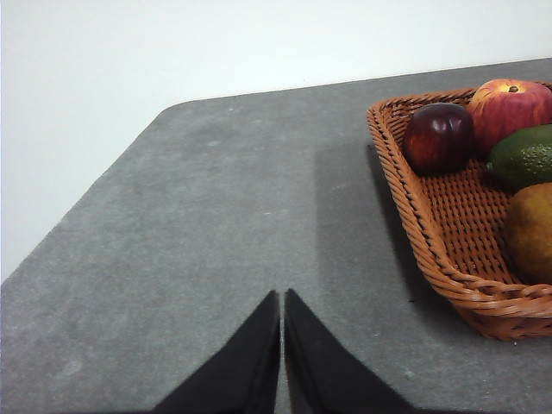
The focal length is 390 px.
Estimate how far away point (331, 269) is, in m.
0.299
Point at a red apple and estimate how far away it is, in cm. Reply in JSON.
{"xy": [510, 107], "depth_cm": 33.4}
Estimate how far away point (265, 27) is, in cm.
66.0
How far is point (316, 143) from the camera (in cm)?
49.4
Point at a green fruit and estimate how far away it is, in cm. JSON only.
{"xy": [526, 154], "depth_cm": 30.4}
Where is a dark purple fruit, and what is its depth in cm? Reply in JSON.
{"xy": [437, 137], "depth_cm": 34.0}
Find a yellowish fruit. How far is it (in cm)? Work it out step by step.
Location: (531, 230)
Edges: (527, 187), (527, 278)
Apparent size = 278 - 187 = 91 px
Actual size ≈ 6.0 cm
Depth = focal length · actual size / apparent size = 390 · 6.0 / 91 = 25.7 cm
